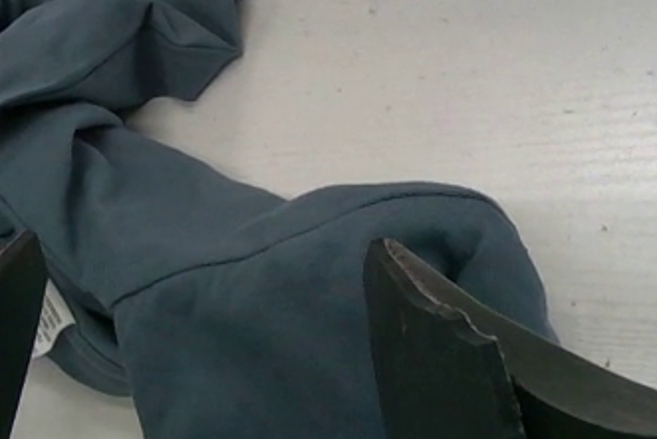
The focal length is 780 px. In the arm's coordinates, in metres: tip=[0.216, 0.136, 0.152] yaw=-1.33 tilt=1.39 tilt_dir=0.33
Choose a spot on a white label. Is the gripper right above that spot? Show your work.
White label: at (60, 320)
Going straight down, the gripper lands at: (338, 348)
Gap right in the picture ≈ -0.111 m
Gap up in the picture ≈ 0.027 m
Picture right, in the arm's axes = (cos(yaw), sin(yaw)) = (cos(-1.33), sin(-1.33)) = (0.238, -0.971)
Picture up, in the arm's axes = (-sin(yaw), cos(yaw)) = (0.971, 0.238)
Move = gap right × picture right + gap up × picture up = -0.111 × (0.238, -0.971) + 0.027 × (0.971, 0.238) = (0.000, 0.114) m
Target = tip + move = (0.216, 0.136) + (0.000, 0.114) = (0.216, 0.250) m
Distance to move = √(0.000² + 0.114²) = 0.114 m
Lined up (within 0.02 m)? 0.114 ≥ 0.02, so no
